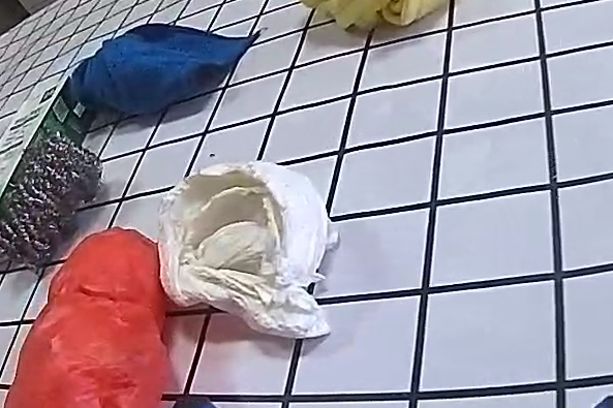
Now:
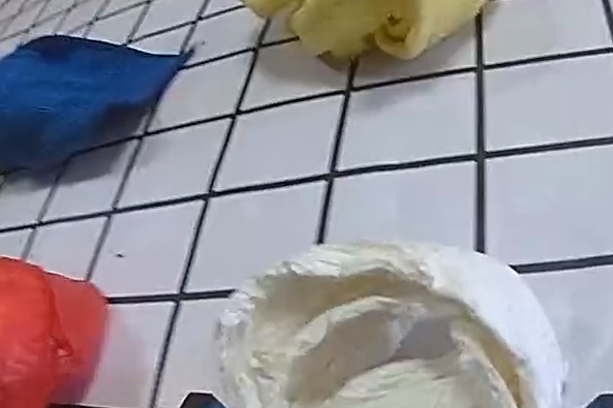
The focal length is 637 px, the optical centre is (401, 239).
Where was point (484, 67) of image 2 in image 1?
[452, 28]
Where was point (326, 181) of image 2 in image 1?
[349, 99]
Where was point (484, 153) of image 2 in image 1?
[447, 74]
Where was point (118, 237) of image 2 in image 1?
[209, 147]
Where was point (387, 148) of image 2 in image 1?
[388, 77]
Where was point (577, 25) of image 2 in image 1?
out of view
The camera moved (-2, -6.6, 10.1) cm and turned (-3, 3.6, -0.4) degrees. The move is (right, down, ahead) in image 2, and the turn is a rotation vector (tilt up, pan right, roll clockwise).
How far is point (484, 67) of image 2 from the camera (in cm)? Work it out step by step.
In image 1: (452, 28)
Lens distortion: too large to triangulate
Depth ≈ 19.8 cm
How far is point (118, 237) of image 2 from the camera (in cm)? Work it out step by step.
In image 1: (209, 147)
Lens distortion: too large to triangulate
Depth ≈ 20.9 cm
